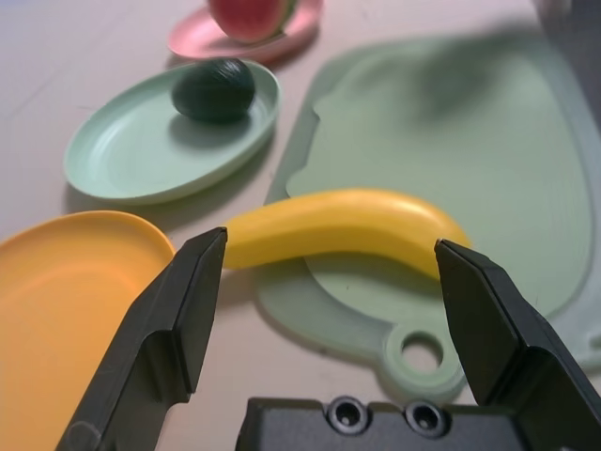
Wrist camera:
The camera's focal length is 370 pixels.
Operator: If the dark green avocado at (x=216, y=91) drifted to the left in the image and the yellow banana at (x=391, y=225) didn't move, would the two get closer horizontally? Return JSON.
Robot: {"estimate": "no"}
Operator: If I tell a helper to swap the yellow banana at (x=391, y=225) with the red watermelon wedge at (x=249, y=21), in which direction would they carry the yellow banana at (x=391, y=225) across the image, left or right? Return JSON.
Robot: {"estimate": "left"}
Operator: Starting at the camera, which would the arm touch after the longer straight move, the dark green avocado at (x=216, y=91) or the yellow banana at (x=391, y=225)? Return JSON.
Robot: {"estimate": "the dark green avocado"}
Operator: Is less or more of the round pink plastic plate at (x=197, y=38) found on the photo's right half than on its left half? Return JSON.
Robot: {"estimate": "less"}
